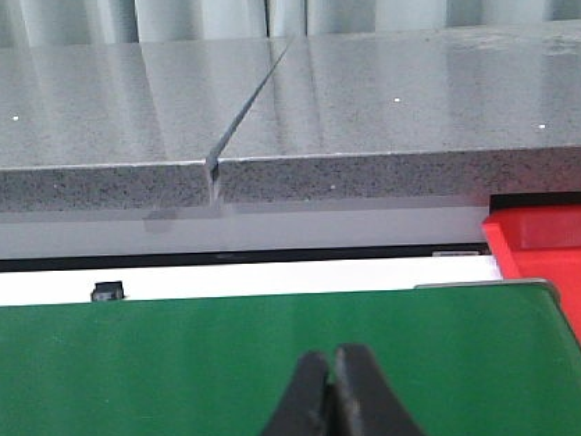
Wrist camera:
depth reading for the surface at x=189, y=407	0.310 m
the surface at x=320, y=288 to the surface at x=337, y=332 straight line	0.184 m
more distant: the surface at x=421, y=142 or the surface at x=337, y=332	the surface at x=421, y=142
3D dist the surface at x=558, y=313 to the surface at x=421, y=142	0.224 m
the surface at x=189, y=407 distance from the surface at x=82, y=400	0.052 m
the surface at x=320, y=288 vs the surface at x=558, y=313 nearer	the surface at x=558, y=313
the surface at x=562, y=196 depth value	0.540 m
